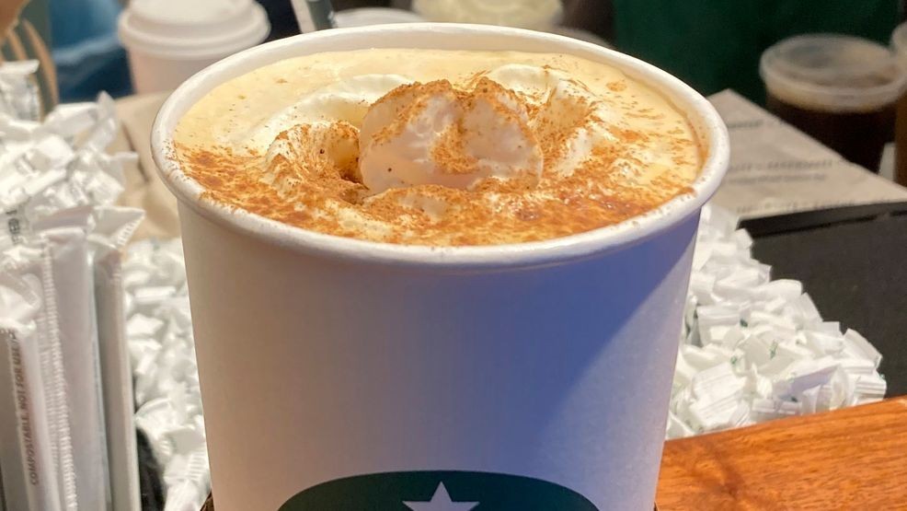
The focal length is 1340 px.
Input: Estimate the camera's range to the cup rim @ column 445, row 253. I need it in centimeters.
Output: 19.9 cm, roughly.
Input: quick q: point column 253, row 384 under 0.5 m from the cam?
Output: yes
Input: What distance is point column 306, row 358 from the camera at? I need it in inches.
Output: Around 8.3 in.
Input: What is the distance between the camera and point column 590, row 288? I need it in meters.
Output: The camera is 0.208 m from point column 590, row 288.
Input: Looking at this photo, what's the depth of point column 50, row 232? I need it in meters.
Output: 0.262 m from the camera.
